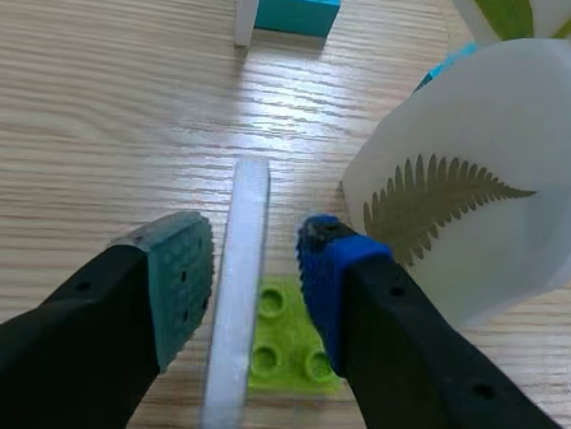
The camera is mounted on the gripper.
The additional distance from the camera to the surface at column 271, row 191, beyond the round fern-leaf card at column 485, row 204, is 72 millimeters.
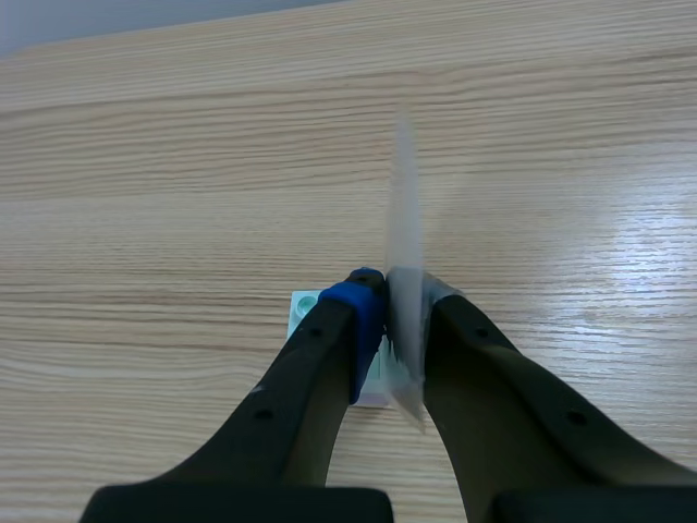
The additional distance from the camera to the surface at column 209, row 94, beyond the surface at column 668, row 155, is 86 millimeters.
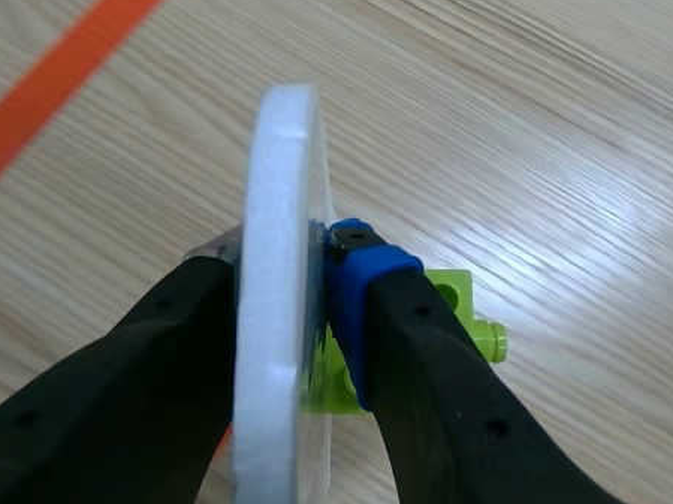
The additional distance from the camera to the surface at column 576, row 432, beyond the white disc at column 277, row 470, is 115 millimeters.
